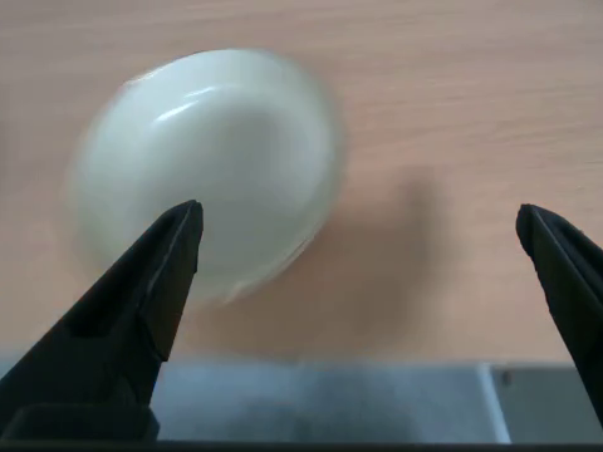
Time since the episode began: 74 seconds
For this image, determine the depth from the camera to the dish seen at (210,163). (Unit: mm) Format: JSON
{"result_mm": 269}
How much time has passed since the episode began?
74 seconds have passed since the episode began.
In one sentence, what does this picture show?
A blurry, pale round dish rests on a light brown surface, with the dark fingers of a gripper at the left and right.
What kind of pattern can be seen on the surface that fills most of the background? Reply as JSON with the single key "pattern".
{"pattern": "wood grain"}
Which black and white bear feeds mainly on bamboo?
The giant panda
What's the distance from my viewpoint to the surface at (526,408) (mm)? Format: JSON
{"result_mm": 176}
